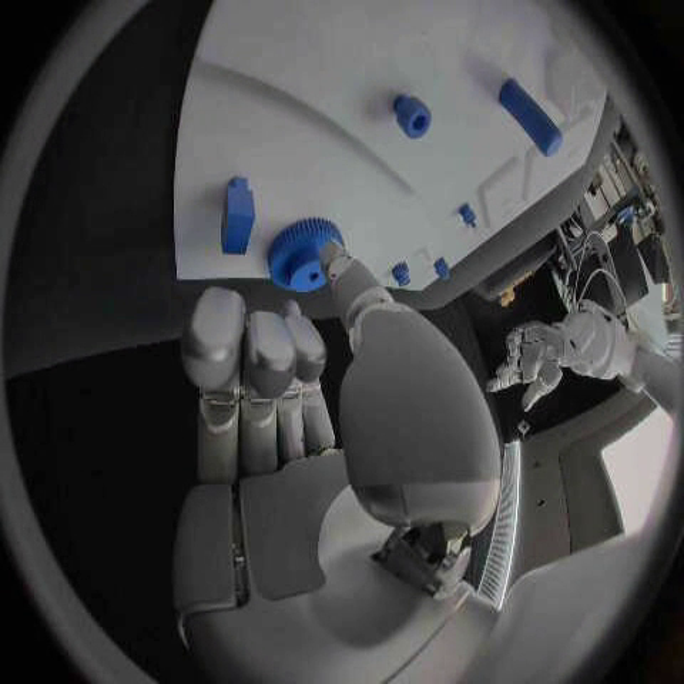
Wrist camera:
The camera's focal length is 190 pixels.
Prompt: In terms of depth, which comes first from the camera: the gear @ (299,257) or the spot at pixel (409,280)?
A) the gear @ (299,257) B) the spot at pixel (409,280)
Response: A

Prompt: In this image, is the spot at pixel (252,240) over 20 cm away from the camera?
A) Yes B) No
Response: B

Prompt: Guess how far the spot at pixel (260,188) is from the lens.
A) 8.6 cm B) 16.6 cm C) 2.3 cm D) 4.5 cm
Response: A

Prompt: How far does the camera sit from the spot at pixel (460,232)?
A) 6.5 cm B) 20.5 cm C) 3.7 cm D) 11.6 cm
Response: B

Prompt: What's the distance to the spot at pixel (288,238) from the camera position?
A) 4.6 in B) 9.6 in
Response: A

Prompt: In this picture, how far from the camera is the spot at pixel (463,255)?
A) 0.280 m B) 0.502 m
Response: A

